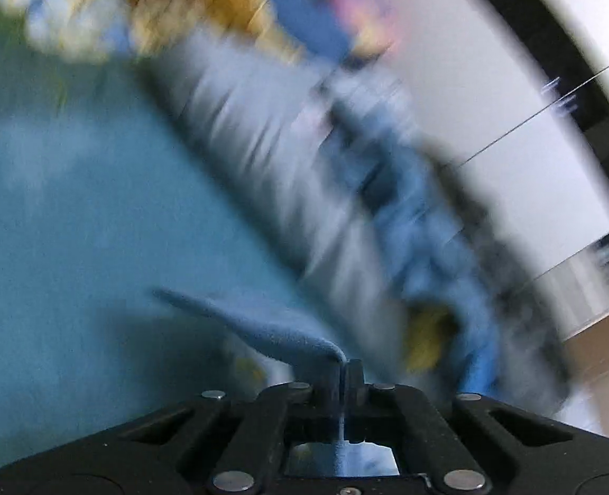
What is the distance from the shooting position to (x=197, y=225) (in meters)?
0.30

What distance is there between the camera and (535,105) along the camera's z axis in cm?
135.8

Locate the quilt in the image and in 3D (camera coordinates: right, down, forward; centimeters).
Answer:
[261, 140], at (-3.8, -9.2, 33.2)

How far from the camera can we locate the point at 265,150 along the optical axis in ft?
1.09

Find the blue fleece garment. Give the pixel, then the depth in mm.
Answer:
(282,330), 172 mm

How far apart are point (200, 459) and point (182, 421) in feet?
0.05

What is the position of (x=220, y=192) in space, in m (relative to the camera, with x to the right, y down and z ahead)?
(-0.075, -0.049, 0.346)

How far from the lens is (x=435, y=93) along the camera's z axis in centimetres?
149.3

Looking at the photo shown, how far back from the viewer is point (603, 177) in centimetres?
133.5

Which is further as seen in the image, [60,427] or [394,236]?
[394,236]

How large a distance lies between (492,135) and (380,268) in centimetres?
141.8

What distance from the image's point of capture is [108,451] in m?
0.06

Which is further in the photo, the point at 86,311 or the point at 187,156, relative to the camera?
the point at 187,156

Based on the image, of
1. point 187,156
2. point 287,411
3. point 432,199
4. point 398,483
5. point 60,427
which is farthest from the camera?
point 432,199

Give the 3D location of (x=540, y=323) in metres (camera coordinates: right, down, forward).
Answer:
(0.287, 0.091, 0.414)

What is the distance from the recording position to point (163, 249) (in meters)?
0.27

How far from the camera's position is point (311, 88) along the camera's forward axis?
18.79 inches

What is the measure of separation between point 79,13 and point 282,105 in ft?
0.84

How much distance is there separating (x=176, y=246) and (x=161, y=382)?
0.340 ft
